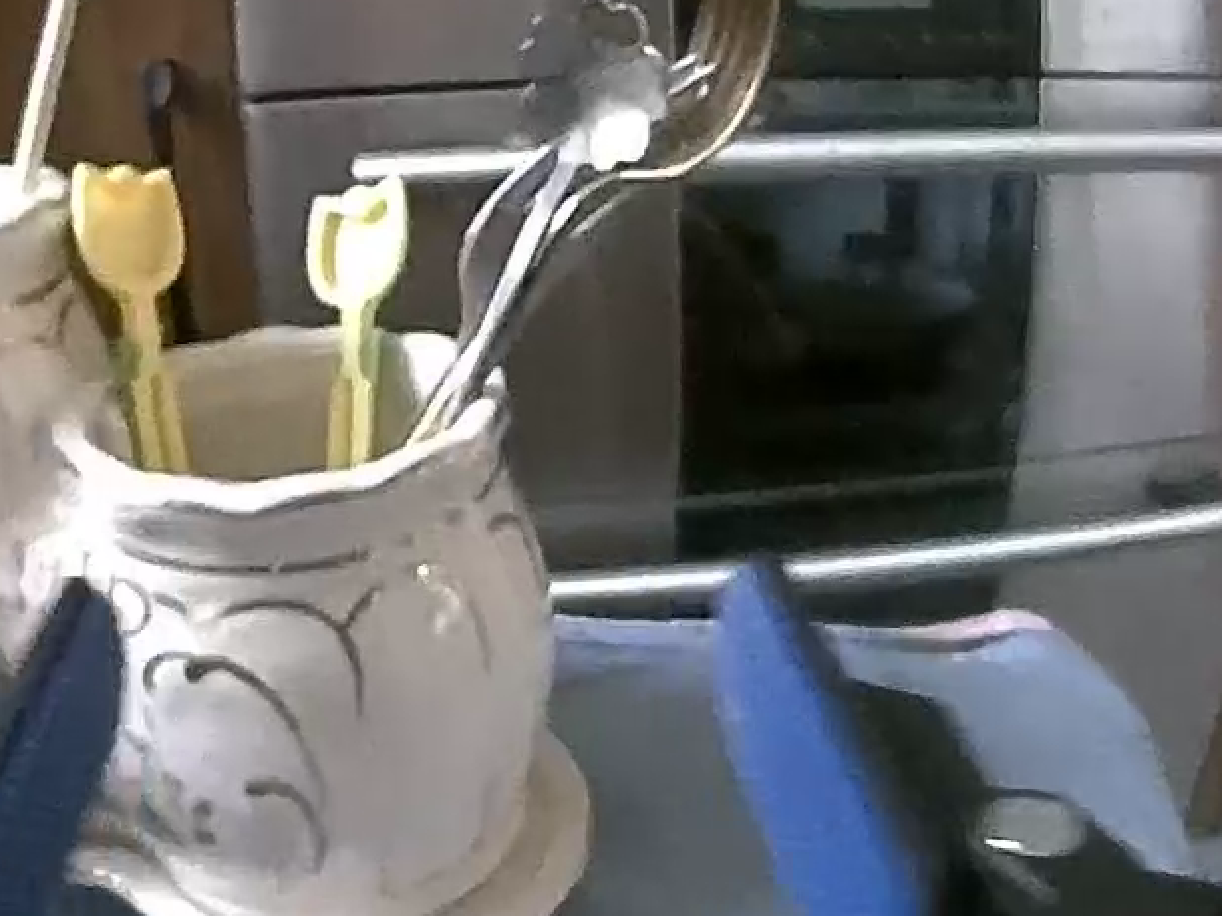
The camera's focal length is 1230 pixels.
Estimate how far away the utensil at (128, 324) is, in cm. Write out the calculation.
Actual size ≈ 4.9 cm
Edges: (126, 167), (130, 429)
Size in pixels = sqrt((130 - 126)^2 + (429 - 167)^2) = 262 px
Distance = focal length * actual size / size in pixels = 1230 * 4.9 / 262 = 23.0 cm
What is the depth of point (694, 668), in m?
0.302
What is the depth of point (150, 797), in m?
0.200
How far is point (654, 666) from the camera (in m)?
0.303
